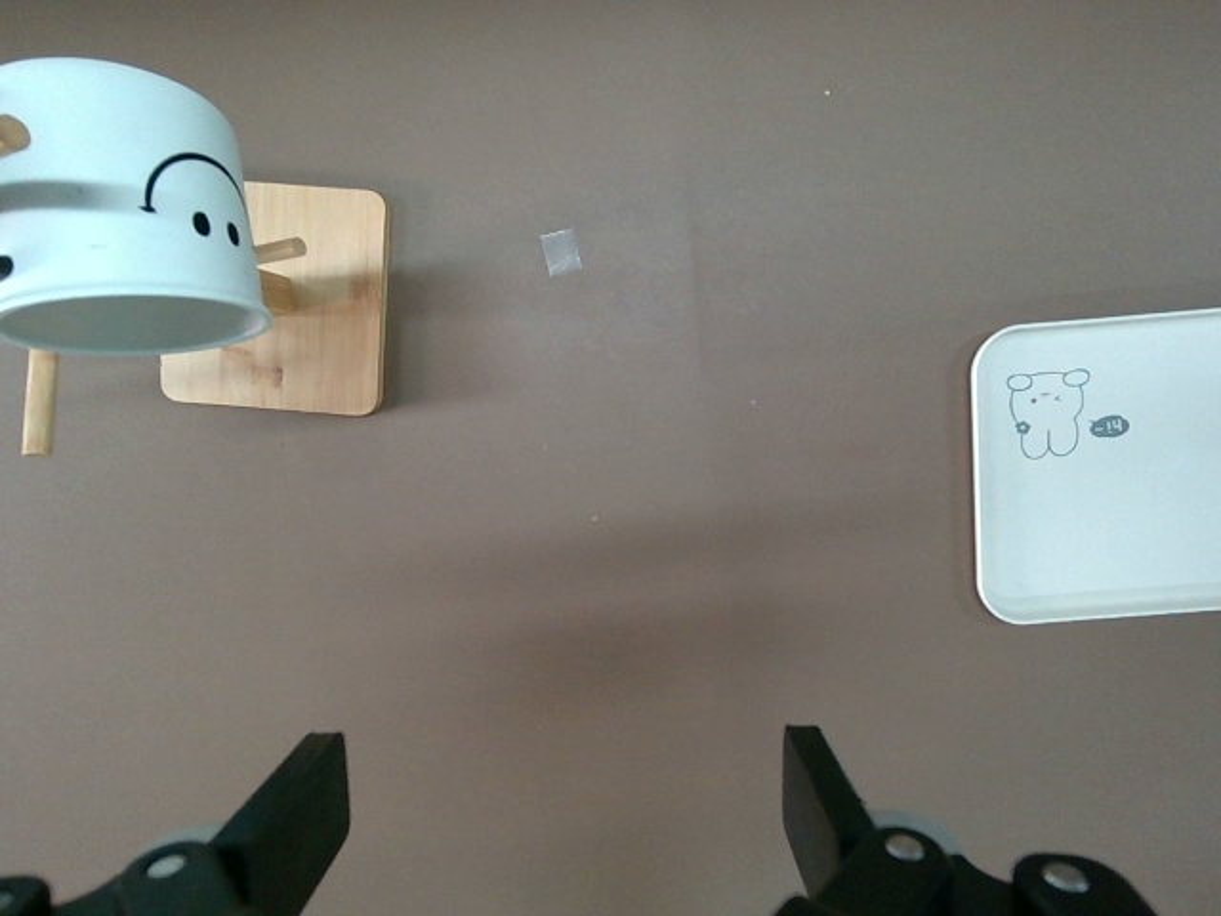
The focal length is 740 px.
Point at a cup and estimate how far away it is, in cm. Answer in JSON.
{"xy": [117, 210], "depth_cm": 25.1}
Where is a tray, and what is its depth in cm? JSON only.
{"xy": [1097, 478], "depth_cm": 53.7}
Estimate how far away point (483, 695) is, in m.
0.565
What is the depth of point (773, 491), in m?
0.544
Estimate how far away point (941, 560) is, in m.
0.546
